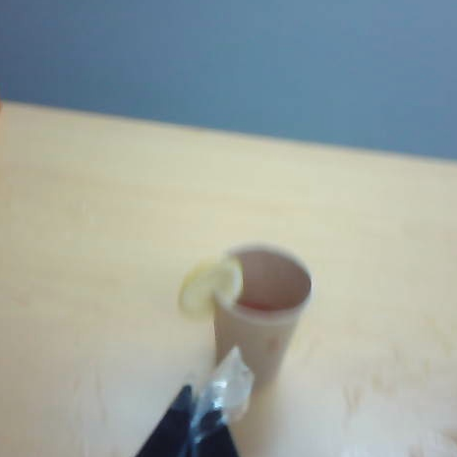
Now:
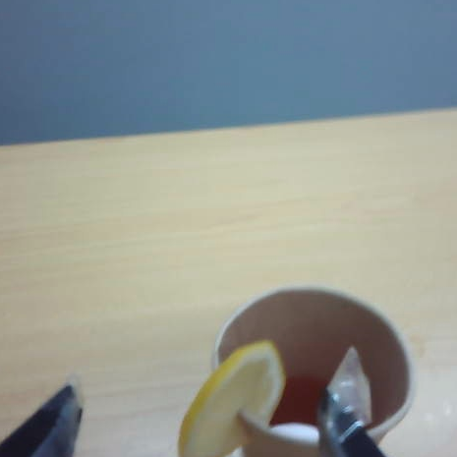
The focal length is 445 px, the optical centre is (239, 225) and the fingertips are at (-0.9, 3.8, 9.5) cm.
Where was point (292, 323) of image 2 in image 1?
[263, 270]
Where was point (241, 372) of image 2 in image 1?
[218, 270]
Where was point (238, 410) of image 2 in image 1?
[213, 291]
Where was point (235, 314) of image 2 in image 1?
[230, 252]
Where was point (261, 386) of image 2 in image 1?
[228, 284]
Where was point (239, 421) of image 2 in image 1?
[212, 299]
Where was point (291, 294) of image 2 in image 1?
[265, 252]
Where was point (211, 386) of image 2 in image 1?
[201, 270]
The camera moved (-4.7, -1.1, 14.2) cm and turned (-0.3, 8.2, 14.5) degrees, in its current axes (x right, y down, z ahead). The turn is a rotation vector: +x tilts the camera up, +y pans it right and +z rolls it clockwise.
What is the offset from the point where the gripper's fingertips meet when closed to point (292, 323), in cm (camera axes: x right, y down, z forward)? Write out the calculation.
In image 1: (263, 270)
Lens distortion: small
Corrected for the turn = (263, 270) rotated by (0.3, -8.2, -14.5) degrees = (210, 268)
Shift in x = 210 − 292 = -82 px
Pixels from centre = 210 − 239 = -29 px
Depth = (focal length × move right − pixels from centre × move ahead) / shift = (445 × (-4.7) − (-29) × 14.2) / (-82) = (-2091.5 − (-411.8)) / (-82) = -1679.7 / (-82) = 20.5 cm
Right of the camera = (x − centre x) × depth / focal length = (292 − 239) × 20.5 / 445 = 2.4 cm
Down from the camera = (y − centre y) × depth / focal length = (323 − 225) × 20.5 / 445 = 4.5 cm
From the fingertips = (right, down, depth) − fingertips = (2.4, 4.5, 20.5) − (-0.9, 3.8, 9.5) = (3.3, 0.7, 11.0) cm
Between the fingers? no
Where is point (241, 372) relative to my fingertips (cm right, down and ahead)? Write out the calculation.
In image 1: (218, 270)
Lens distortion: small
Corrected for the turn = (218, 270) rotated by (0.3, -8.2, -14.5) degrees = (166, 280)
Shift in y = 280 − 372 = -92 px
Pixels from centre = 280 − 225 = 55 px
Depth = (focal length × move down − pixels from centre × move ahead) / shift = (445 × (-1.1) − 55 × 14.2) / (-92) = (-489.5 − 781) / (-92) = -1270.5 / (-92) = 13.8 cm
Right of the camera = (x − centre x) × depth / focal length = (241 − 239) × 13.8 / 445 = 0.1 cm
Down from the camera = (y − centre y) × depth / focal length = (372 − 225) × 13.8 / 445 = 4.6 cm
From the fingertips = (right, down, depth) − fingertips = (0.1, 4.6, 13.8) − (-0.9, 3.8, 9.5) = (1.0, 0.8, 4.3) cm
Between the fingers? no
